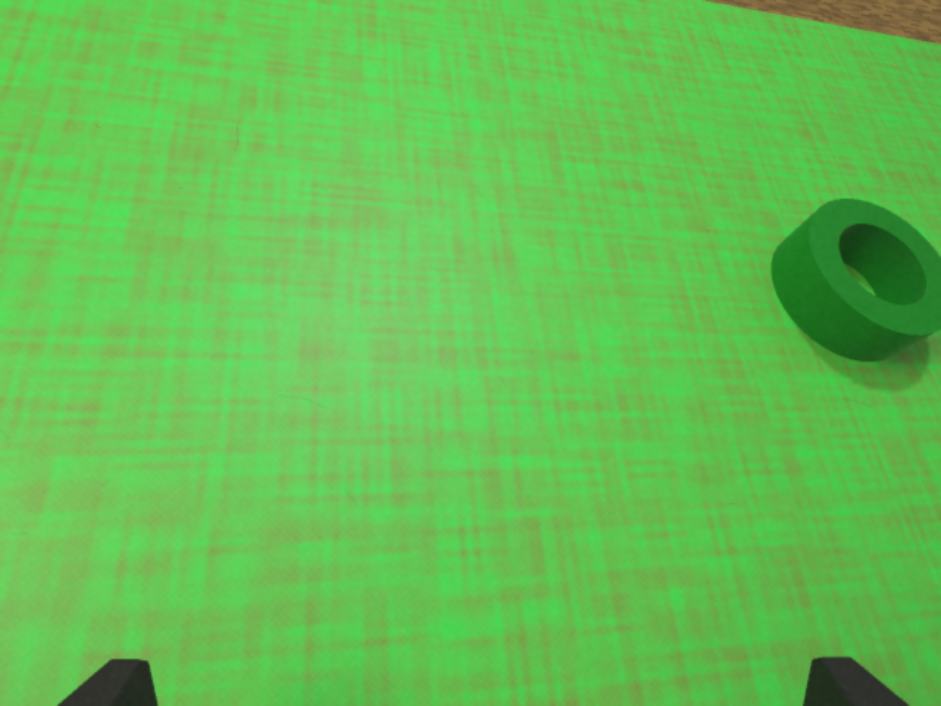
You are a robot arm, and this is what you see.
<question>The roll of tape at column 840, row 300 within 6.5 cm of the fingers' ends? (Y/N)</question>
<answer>N</answer>
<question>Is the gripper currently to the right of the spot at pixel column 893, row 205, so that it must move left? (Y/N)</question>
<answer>N</answer>
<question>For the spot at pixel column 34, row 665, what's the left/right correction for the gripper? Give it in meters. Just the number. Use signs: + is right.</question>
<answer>-0.086</answer>
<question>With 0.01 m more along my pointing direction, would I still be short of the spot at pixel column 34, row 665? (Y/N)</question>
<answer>Y</answer>
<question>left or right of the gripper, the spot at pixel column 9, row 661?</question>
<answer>left</answer>
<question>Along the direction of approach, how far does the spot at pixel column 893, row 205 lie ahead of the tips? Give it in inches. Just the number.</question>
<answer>7.2</answer>
